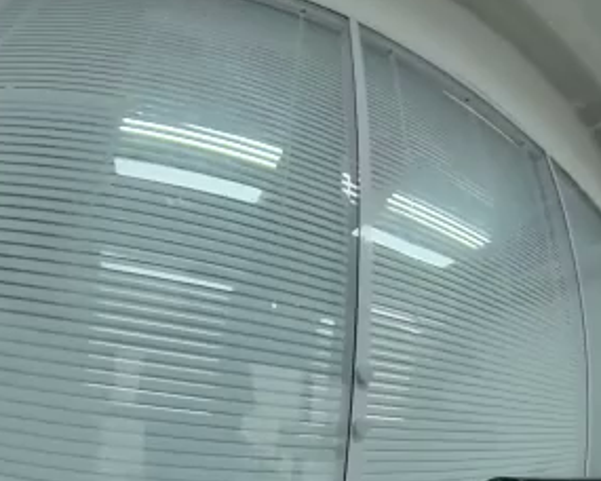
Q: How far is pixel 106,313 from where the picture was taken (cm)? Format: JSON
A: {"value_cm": 42.9}
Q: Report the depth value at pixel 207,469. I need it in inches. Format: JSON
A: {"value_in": 14.7}
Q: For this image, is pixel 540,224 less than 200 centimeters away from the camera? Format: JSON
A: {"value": true}
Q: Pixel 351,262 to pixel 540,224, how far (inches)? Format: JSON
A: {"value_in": 38.7}
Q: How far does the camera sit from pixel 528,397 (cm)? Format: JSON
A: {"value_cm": 73.9}
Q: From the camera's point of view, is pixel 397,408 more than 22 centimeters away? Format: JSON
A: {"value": true}
